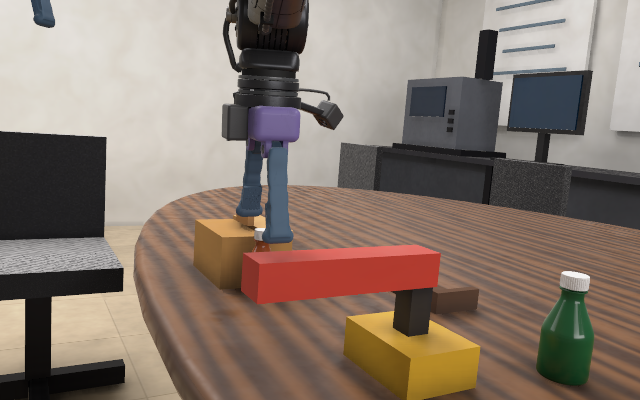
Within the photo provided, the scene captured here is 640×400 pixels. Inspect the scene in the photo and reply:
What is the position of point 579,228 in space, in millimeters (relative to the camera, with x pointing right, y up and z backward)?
(912, -100, -1913)

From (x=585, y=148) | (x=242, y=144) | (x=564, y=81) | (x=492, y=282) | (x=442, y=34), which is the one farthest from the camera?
(x=442, y=34)

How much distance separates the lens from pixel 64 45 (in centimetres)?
449.3

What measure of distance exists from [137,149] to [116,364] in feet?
10.38

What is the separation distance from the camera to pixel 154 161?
498.4cm

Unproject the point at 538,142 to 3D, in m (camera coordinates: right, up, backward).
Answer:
(1.557, 0.410, -3.881)

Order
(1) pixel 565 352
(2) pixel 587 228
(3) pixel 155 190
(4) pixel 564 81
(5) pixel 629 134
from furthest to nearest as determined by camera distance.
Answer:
(3) pixel 155 190 → (5) pixel 629 134 → (4) pixel 564 81 → (2) pixel 587 228 → (1) pixel 565 352

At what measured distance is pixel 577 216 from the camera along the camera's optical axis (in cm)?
344.2

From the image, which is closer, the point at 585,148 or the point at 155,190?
the point at 585,148

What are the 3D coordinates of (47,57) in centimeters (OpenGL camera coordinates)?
(-222.6, 116.4, -444.8)

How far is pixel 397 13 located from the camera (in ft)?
19.66

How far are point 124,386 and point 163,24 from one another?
11.970ft

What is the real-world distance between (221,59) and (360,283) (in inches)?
191.71

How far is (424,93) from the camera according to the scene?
465.8cm

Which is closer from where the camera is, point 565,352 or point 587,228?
point 565,352

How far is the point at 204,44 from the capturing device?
5.04 meters

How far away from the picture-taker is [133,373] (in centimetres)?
216.1

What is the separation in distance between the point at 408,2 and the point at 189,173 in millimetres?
3075

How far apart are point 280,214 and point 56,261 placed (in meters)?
1.51

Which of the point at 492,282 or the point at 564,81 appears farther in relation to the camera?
the point at 564,81

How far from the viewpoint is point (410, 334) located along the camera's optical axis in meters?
0.63

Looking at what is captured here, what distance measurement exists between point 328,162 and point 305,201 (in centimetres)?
382.7

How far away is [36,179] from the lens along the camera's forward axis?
2.04 meters
